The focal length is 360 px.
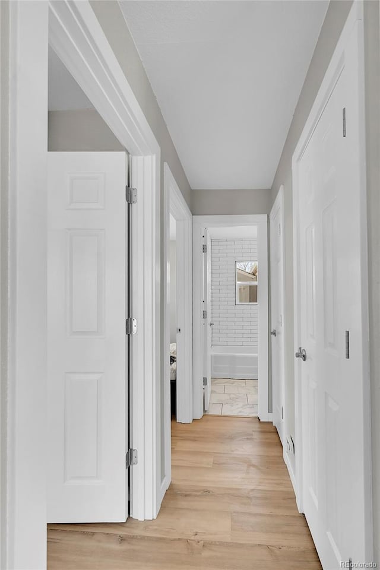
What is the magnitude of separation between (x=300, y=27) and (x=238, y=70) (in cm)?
39

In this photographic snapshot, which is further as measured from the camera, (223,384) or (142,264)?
(223,384)

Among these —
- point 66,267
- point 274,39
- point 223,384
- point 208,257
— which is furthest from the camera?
point 223,384

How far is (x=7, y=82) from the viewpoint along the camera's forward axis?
70 cm

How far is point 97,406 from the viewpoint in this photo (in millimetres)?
1990

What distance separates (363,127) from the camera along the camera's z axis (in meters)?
1.06

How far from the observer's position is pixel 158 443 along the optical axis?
215 cm

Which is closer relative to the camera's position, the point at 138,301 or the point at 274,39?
the point at 274,39

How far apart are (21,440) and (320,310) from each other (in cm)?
135

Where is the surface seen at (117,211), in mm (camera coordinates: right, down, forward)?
(-395, -404, 1990)

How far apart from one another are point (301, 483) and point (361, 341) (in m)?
1.43

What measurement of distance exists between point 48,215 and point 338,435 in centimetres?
176

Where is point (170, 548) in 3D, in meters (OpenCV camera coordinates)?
(-0.10, 1.32, 1.82)

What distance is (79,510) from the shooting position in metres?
1.99

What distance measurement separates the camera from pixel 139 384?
2.04m

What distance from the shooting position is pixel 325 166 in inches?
62.6

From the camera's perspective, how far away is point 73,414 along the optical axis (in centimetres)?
199

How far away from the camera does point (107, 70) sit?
51.4 inches

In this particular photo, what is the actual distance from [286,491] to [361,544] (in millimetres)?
1411

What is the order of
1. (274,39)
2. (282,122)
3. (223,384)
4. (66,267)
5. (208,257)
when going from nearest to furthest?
(274,39), (66,267), (282,122), (208,257), (223,384)

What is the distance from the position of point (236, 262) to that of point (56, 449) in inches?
195

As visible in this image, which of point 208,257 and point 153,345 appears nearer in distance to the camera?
point 153,345

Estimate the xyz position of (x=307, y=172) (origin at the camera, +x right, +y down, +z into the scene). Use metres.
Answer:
(0.65, -0.62, 2.00)
